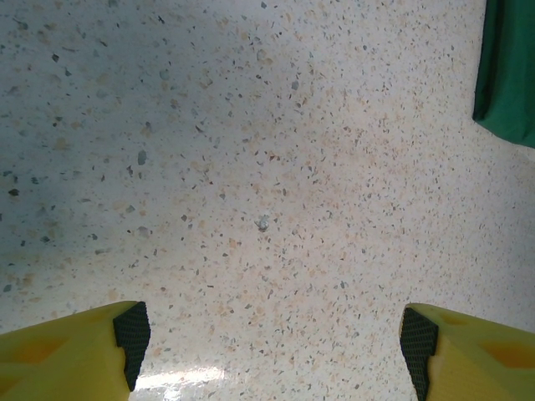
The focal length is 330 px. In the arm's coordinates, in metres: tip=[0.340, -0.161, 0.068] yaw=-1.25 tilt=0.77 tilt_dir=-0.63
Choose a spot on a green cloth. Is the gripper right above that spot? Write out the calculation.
Green cloth: pixel (504, 108)
Spot straight below the gripper: (189, 274)
Gap right in the picture ≈ 0.288 m
Gap up in the picture ≈ 0.105 m
Picture right, in the arm's axes = (cos(yaw), sin(yaw)) = (cos(-1.25), sin(-1.25)) = (0.315, -0.949)
Picture up, in the arm's axes = (-sin(yaw), cos(yaw)) = (0.949, 0.315)
Move = gap right · picture right + gap up · picture up = 0.288 · (0.315, -0.949) + 0.105 · (0.949, 0.315) = (0.190, -0.240) m
Target = tip + move = (0.340, -0.161) + (0.190, -0.240) = (0.530, -0.401) m
Distance to move = √(0.190² + (-0.240)²) = 0.306 m
Lined up (within 0.02 m)? 0.306 ≥ 0.02, so no
